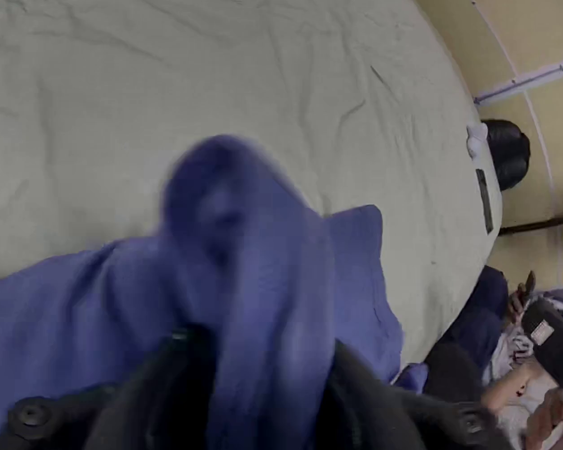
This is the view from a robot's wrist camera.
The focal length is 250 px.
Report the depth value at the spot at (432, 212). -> Approximately 28.0 centimetres
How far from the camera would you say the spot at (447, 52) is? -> Approximately 66.7 centimetres
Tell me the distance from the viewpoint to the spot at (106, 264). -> Approximately 7.6 centimetres
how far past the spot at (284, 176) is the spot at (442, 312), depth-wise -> Approximately 13.0 centimetres
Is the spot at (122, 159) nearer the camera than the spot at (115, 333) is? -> Nope
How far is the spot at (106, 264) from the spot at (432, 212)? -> Approximately 32.2 centimetres
